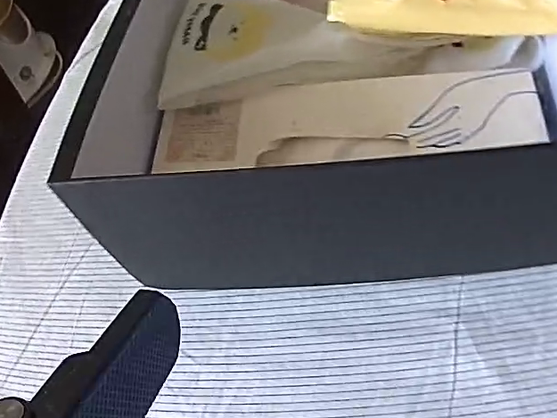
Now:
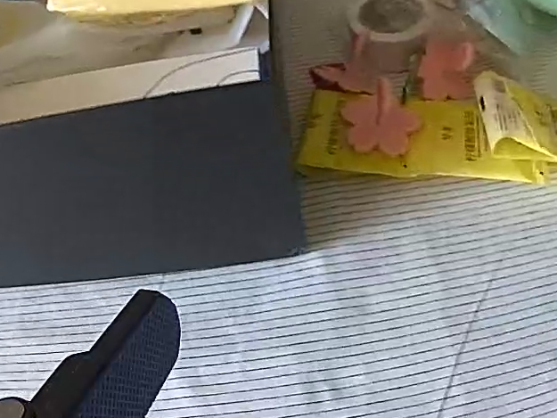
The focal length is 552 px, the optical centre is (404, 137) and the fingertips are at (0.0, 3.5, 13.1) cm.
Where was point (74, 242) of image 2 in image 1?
[390, 252]
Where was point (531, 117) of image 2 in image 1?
out of view
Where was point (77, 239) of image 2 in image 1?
[395, 249]
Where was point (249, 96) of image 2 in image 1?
out of view
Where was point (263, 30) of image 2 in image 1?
[535, 55]
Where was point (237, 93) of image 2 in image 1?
out of view
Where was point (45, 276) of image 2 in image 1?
[337, 277]
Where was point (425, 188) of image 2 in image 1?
out of view
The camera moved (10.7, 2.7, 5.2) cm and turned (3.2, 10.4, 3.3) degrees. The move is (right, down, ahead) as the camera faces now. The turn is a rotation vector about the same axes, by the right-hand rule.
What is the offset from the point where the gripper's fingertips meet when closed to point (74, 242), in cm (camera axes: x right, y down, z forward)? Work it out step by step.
Same point in image 1: (390, 252)
Lens distortion: too large to triangulate
Depth by eye ≈ 22.7 cm
Right of the camera ≈ -15.8 cm
Down from the camera ≈ 5.0 cm
From the fingertips = (right, down, depth) − fingertips = (-15.8, 5.0, 22.7) − (0.0, 3.5, 13.1) = (-15.8, 1.5, 9.6) cm
Between the fingers? no
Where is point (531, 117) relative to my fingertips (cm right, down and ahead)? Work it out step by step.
Same point in image 1: out of view, so can't triangulate
Depth by eye ≈ 29.9 cm
Right of the camera = (x − centre x) × depth ÷ focal length = (531 − 404) × 29.9 ÷ 552 = 6.9 cm
Down from the camera = (y − centre y) × depth ÷ focal length = (117 − 137) × 29.9 ÷ 552 = -1.1 cm
From the fingertips = (right, down, depth) − fingertips = (6.9, -1.1, 29.9) − (0.0, 3.5, 13.1) = (6.9, -4.6, 16.8) cm
Between the fingers? no
